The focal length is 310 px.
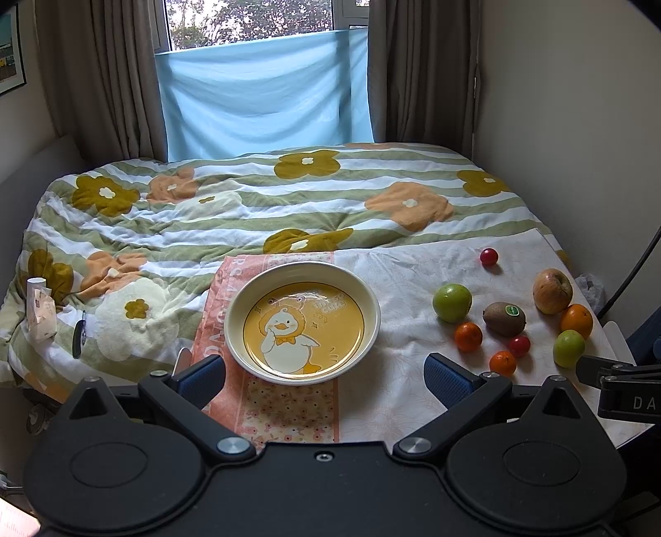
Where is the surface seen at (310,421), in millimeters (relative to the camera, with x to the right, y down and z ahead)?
(-15, 148, 319)

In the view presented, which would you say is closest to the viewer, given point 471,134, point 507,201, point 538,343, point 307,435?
point 307,435

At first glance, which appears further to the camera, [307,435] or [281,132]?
[281,132]

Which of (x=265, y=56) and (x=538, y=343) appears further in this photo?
(x=265, y=56)

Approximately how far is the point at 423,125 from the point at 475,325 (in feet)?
4.645

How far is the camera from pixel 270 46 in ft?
3.831

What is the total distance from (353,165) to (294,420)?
104.1 centimetres

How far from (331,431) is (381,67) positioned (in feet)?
4.968

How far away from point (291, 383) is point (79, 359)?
65.7cm

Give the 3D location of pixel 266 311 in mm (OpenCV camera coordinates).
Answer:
(-80, 34, 428)

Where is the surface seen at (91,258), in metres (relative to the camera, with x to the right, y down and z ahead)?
(-0.766, -0.094, 0.800)

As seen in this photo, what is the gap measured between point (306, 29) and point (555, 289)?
1.577m

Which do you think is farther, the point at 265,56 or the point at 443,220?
the point at 265,56

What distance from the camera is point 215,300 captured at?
44.1cm

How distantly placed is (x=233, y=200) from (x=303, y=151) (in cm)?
43.0

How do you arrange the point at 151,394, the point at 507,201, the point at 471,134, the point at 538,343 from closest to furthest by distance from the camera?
the point at 151,394, the point at 538,343, the point at 507,201, the point at 471,134

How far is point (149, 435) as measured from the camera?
5.8cm

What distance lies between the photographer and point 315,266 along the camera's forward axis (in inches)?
17.72

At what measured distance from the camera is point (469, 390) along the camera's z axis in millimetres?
99

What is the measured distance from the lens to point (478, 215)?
2.912 ft

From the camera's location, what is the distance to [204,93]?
1.282m

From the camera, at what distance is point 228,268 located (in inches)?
19.42

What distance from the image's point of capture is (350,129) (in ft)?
5.084
